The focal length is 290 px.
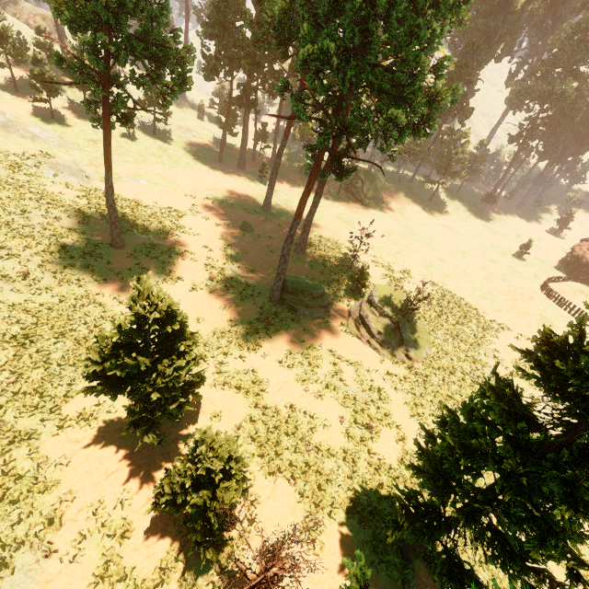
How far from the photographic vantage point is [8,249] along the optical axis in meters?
19.4

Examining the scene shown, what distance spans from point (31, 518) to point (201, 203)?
31.1 metres

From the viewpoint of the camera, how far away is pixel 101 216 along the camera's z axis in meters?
26.2

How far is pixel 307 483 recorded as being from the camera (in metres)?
14.1

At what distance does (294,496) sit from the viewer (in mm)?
13359

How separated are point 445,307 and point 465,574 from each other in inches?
1028

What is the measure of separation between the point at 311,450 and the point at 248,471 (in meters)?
3.82

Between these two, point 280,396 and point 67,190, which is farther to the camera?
point 67,190

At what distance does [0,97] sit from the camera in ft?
112

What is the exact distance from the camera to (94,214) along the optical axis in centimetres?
2602

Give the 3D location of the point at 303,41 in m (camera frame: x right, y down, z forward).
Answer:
(0.43, -12.37, 14.42)

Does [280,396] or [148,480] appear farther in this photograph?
[280,396]

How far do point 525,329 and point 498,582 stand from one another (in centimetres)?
2603

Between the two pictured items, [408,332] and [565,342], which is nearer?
[565,342]

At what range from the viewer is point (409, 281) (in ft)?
115

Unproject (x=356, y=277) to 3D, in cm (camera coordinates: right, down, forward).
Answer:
(606, -166, 2875)

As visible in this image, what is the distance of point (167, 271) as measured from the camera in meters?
24.3

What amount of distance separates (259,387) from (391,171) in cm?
6466

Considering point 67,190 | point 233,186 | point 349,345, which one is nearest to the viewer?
point 349,345

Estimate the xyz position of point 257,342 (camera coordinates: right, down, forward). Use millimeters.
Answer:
(-2739, 3550, 21641)

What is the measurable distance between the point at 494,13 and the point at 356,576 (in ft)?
293

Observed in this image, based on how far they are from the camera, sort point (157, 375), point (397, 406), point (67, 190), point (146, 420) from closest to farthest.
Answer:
point (157, 375)
point (146, 420)
point (397, 406)
point (67, 190)

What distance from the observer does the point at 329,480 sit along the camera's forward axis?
14.6 metres
